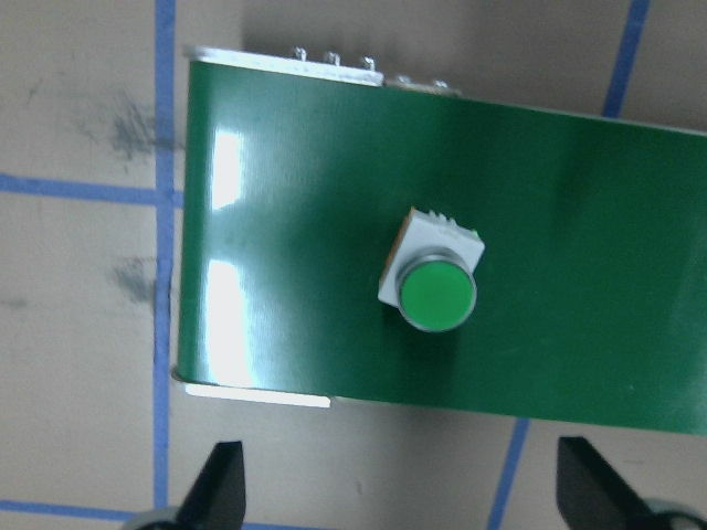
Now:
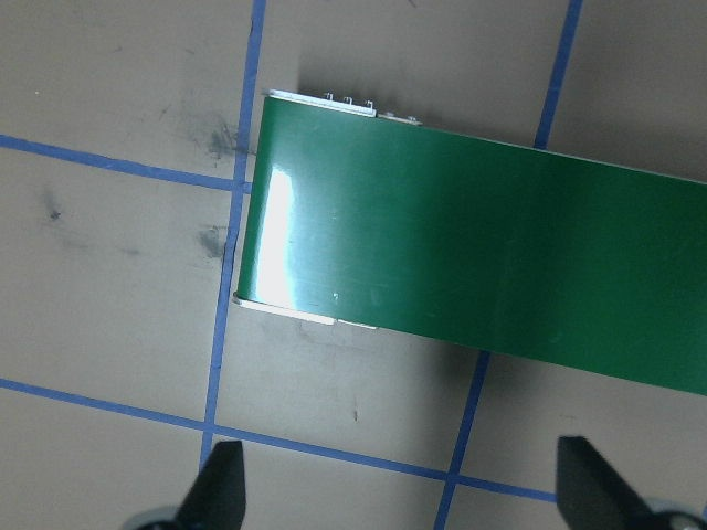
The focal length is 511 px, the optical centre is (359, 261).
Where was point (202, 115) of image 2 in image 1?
[95, 91]
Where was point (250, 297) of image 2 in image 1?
[198, 375]
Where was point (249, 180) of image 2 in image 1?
[180, 189]
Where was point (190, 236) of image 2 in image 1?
[101, 275]
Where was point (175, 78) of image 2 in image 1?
[43, 35]
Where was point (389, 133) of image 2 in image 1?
[407, 109]
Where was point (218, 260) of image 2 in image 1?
[146, 305]
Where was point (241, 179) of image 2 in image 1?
[168, 187]
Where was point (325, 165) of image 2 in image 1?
[301, 171]
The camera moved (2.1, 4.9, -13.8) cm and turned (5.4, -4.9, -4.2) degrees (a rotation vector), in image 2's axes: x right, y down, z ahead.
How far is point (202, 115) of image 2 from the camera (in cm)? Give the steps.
Same point in image 1: (95, 91)
Lens distortion: small
Corrected for the turn = (95, 91) rotated by (-5.4, 4.9, 4.2) degrees = (165, 132)
Shift in x = 165 - 202 = -37 px
Pixels from centre = 165 - 359 = -194 px
Depth = (focal length × move right - pixels from centre × move ahead) / shift = (511 × 2.1 - (-194) × (-13.8)) / (-37) = (1073.1 - 2677.2) / (-37) = -1604.1 / (-37) = 43.4 cm
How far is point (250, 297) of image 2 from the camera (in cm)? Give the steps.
Same point in image 1: (198, 375)
Lens distortion: small
Corrected for the turn = (198, 375) rotated by (-5.4, 4.9, 4.2) degrees = (232, 413)
Shift in y = 413 - 297 = 116 px
Pixels from centre = 413 - 261 = 152 px
Depth = (focal length × move down - pixels from centre × move ahead) / shift = (511 × 4.9 - 152 × (-13.8)) / 116 = (2503.9 - (-2097.6)) / 116 = 4601.5 / 116 = 39.7 cm
